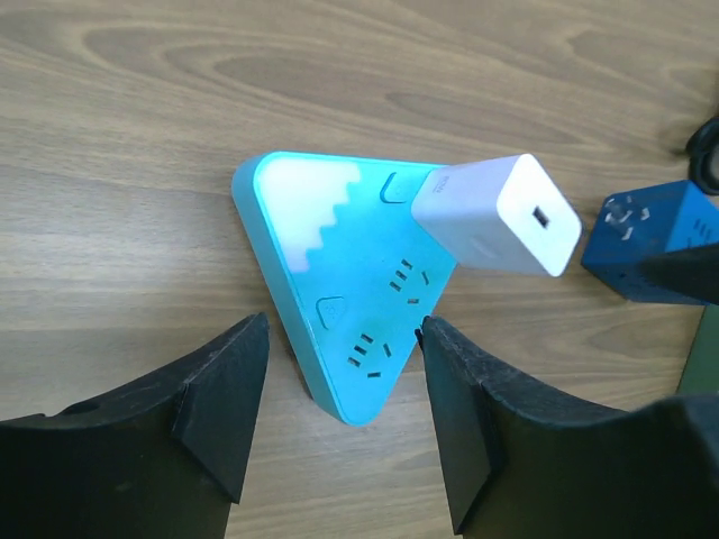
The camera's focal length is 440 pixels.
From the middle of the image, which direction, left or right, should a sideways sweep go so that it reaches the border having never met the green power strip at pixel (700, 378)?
Left.
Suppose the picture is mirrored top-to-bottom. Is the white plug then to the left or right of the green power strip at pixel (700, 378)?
Left.
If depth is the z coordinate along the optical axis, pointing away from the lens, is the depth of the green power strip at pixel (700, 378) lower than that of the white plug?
No.
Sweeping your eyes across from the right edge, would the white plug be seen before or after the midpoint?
Before.
